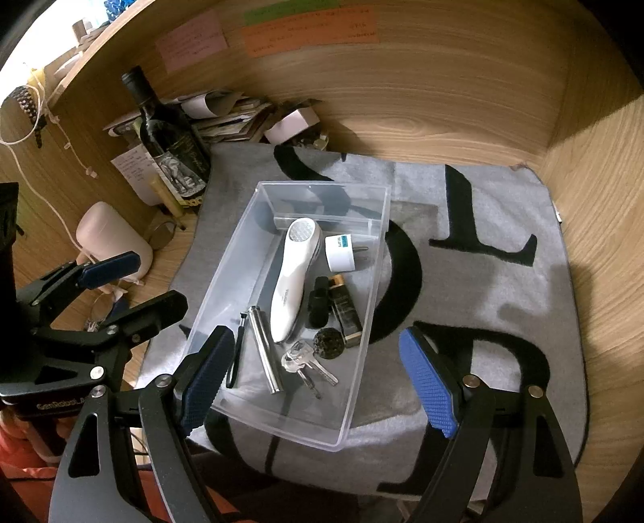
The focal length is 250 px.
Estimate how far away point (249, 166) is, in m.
0.354
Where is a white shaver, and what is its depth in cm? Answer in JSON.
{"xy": [302, 235], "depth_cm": 28.6}
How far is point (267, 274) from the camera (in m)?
0.313
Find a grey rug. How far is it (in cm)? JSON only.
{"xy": [477, 262], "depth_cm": 26.1}
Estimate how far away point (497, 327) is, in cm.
21.6
